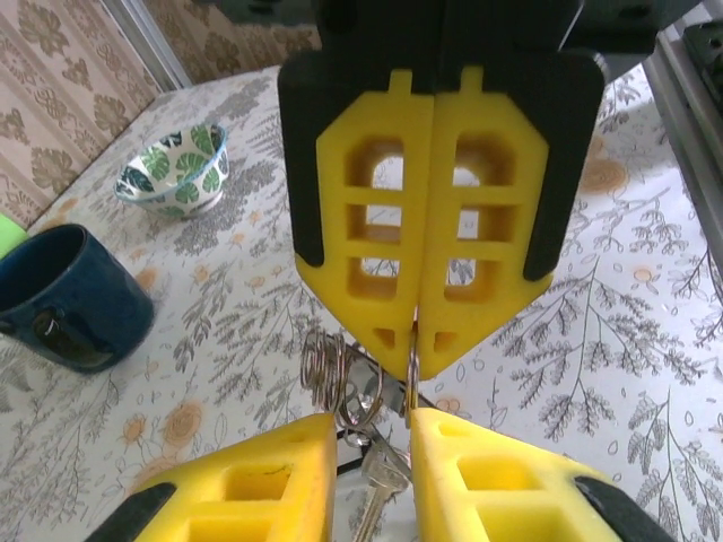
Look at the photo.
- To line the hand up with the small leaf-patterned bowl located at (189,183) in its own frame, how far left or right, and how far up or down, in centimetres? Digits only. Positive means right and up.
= [-16.2, -2.9]
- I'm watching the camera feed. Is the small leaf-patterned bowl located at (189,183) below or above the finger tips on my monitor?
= Above.
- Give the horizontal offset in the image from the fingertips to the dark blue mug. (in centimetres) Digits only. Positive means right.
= -20.0
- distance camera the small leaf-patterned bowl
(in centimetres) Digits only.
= 39.6
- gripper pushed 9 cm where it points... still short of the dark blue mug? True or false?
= True.
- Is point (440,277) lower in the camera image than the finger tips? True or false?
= False.
